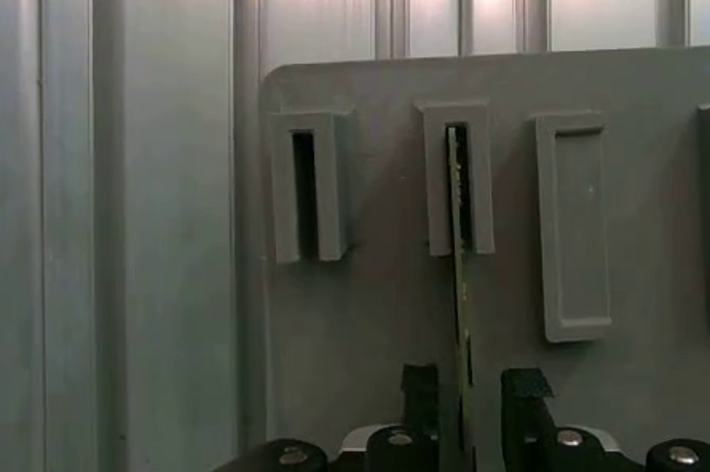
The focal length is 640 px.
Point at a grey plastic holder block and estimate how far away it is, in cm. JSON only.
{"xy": [324, 131], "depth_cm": 14.7}
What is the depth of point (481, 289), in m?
0.170
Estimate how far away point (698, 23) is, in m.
0.179
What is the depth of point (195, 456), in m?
0.177
